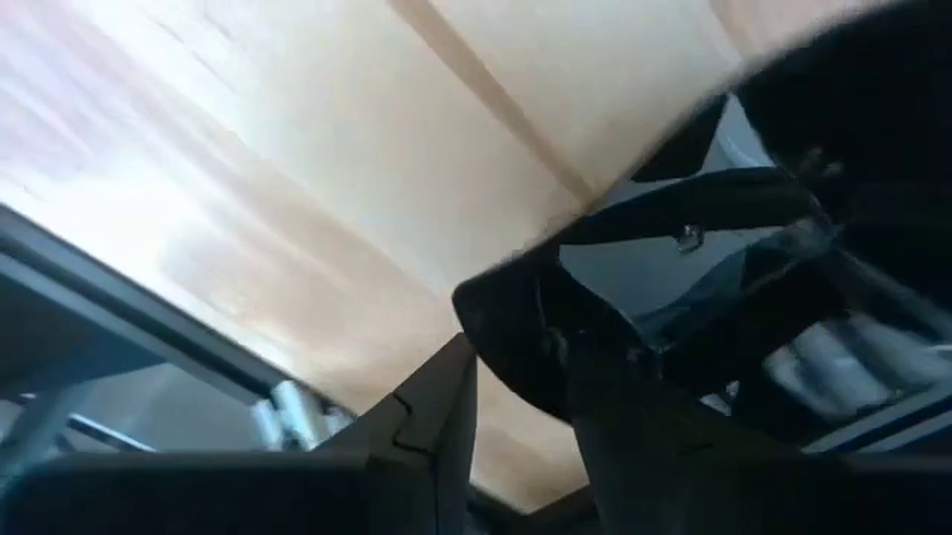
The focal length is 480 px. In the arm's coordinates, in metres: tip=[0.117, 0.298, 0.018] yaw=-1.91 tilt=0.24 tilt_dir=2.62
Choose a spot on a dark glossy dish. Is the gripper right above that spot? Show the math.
Dark glossy dish: at (521, 336)
Going straight down, the gripper lands at: (523, 308)
Gap right in the picture ≈ 0.000 m
Gap up in the picture ≈ -0.008 m
Picture right, in the arm's axes = (cos(yaw), sin(yaw)) = (cos(-1.91), sin(-1.91)) = (-0.333, -0.943)
Picture up, in the arm's axes = (-sin(yaw), cos(yaw)) = (0.943, -0.333)
Move = gap right × picture right + gap up × picture up = 0.000 × (-0.333, -0.943) + (-0.008) × (0.943, -0.333) = (-0.008, 0.003) m
Target = tip + move = (0.117, 0.298) + (-0.008, 0.003) = (0.109, 0.301) m
Length of the move = √((-0.008)² + 0.003²) = 0.009 m
Lined up (within 0.02 m)? 0.009 < 0.02, so yes
